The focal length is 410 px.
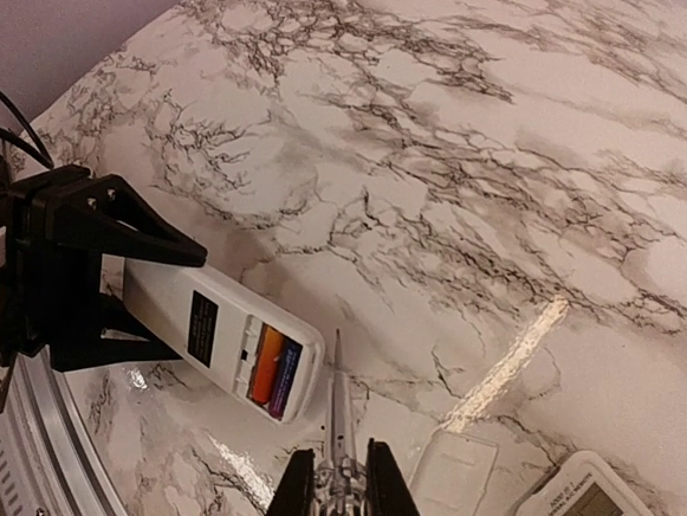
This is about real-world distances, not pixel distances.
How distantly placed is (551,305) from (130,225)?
234 millimetres

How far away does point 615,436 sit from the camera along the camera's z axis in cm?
16.1

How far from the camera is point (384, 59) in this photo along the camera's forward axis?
326 mm

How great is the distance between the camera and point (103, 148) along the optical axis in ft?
1.211

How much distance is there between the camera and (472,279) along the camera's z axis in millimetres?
219

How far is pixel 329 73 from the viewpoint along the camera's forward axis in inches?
13.10

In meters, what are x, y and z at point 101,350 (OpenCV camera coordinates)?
(-0.130, 0.050, 0.190)

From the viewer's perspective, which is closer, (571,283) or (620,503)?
(620,503)

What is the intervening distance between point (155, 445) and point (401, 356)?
0.513 feet

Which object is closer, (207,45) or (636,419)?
(636,419)

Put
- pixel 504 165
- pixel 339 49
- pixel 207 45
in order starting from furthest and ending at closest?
1. pixel 207 45
2. pixel 339 49
3. pixel 504 165

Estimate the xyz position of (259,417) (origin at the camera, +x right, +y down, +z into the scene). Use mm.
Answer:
(-45, 87, 208)

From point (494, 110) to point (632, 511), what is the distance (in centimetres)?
26.4

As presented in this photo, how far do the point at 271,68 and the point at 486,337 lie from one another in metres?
0.307

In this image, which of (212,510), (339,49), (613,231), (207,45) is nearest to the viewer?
(212,510)

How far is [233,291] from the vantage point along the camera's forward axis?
0.181 meters

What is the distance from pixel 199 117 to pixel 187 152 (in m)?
0.043

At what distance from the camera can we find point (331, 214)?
0.853 feet

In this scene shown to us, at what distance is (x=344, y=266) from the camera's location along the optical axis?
24.0 cm

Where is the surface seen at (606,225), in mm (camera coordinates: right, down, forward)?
(160, -20, 214)

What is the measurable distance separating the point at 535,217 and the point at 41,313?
0.282 m

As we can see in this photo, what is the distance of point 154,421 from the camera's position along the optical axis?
0.718 feet

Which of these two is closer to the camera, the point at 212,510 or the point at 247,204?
the point at 212,510
